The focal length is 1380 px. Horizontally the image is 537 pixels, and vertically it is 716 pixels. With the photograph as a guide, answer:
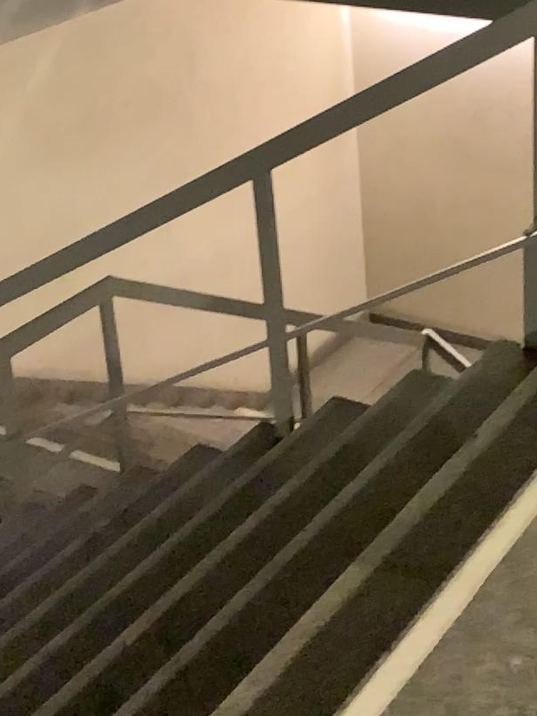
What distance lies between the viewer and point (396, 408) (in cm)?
362

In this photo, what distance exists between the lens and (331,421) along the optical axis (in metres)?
3.85

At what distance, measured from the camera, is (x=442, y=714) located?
82.0 inches

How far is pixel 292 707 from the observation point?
232cm

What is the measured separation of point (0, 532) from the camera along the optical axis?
512 centimetres

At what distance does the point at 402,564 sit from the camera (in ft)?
8.74

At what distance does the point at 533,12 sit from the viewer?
328cm

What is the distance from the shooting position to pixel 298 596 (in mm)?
2770
